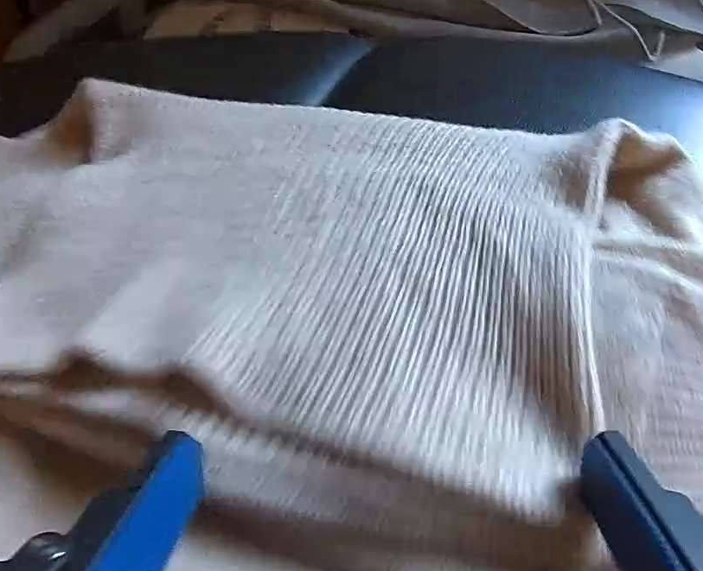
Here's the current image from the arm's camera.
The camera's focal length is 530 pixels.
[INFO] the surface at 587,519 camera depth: 104mm
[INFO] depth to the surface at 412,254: 159mm
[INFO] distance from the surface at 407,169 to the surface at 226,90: 191mm
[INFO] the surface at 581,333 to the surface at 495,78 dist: 216mm
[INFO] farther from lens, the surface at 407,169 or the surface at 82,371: the surface at 407,169
